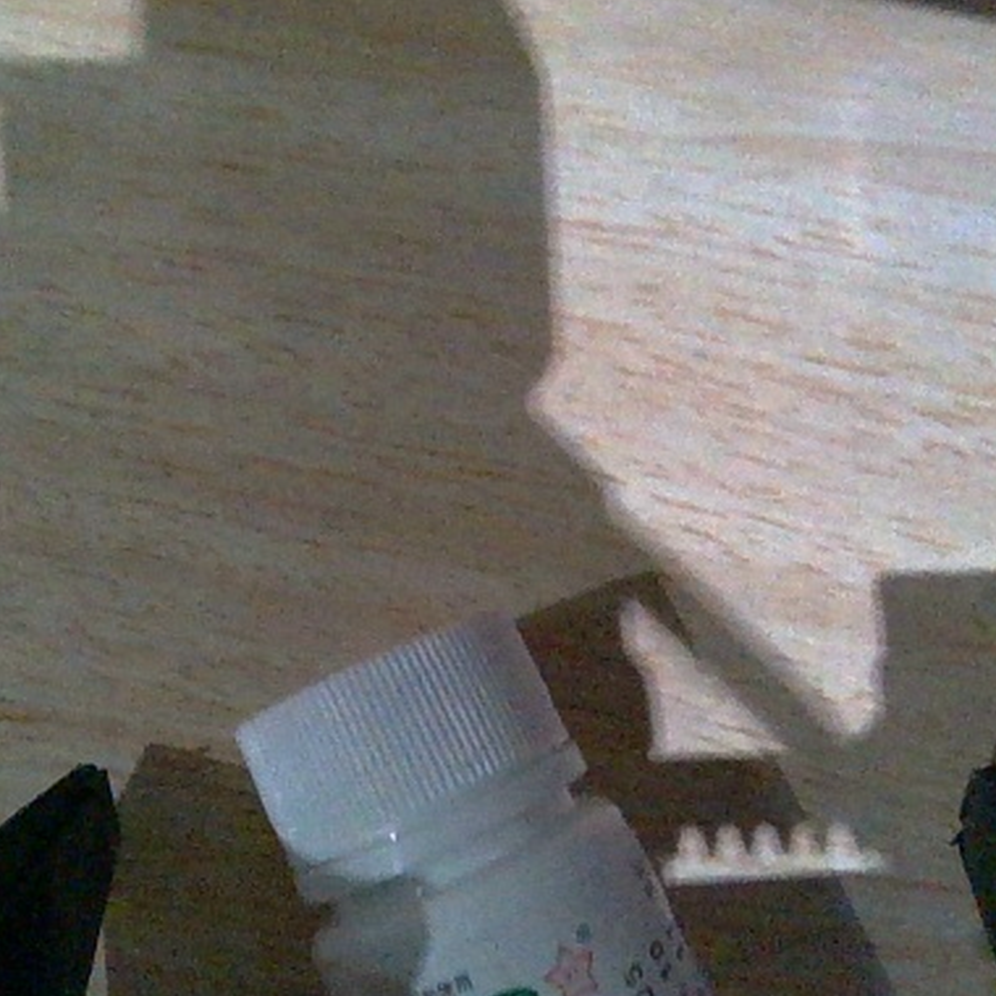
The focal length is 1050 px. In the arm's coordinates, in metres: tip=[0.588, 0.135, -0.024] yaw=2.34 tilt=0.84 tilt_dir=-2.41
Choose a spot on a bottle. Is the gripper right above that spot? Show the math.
Bottle: at (517, 986)
Spot straight below the gripper: (528, 807)
Error right in the image ≈ -0.004 m
Error up in the image ≈ -0.016 m
Image right, in the arm's axes = (cos(yaw), sin(yaw)) = (cos(2.34), sin(2.34)) = (-0.696, 0.718)
Image up, in the arm's axes = (-sin(yaw), cos(yaw)) = (-0.718, -0.696)
Move = error right × image right + error up × image up = -0.004 × (-0.696, 0.718) + (-0.016) × (-0.718, -0.696) = (0.014, 0.008) m
New position = tip + move = (0.588, 0.135) + (0.014, 0.008) = (0.602, 0.143) m
Length of the move = √(0.014² + 0.008²) = 0.016 m
Lined up (within 0.02 m)? 0.016 < 0.02, so yes
